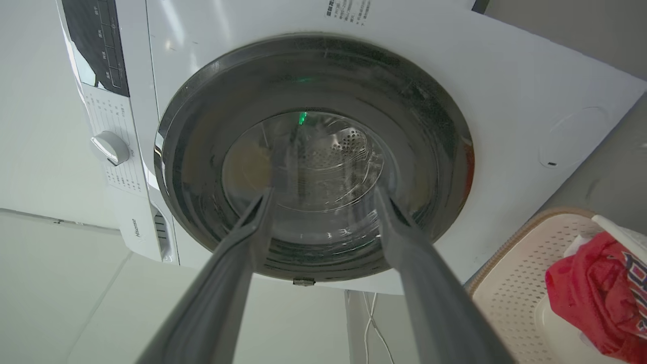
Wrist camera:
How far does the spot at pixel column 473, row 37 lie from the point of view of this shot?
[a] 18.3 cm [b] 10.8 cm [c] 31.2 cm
c
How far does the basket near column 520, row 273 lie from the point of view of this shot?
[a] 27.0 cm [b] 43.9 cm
b
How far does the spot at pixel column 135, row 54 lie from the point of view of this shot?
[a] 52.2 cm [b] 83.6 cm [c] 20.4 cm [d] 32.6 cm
d
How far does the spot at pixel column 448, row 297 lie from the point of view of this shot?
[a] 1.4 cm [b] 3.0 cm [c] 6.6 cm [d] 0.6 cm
c
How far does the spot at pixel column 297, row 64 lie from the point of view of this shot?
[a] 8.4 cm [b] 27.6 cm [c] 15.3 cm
b
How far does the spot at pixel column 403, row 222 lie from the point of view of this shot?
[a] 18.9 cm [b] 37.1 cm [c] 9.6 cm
c
